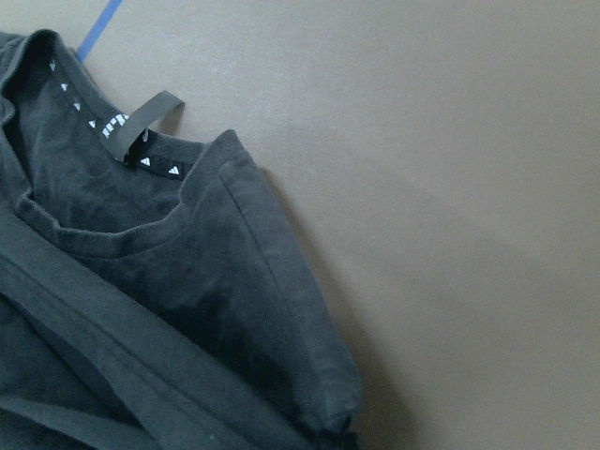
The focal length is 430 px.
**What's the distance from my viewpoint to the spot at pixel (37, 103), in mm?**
303

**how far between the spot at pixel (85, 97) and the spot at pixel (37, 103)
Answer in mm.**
43

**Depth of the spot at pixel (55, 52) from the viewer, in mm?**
303

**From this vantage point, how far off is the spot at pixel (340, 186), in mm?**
233

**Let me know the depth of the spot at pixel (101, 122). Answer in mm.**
281

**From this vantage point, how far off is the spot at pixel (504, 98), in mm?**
217

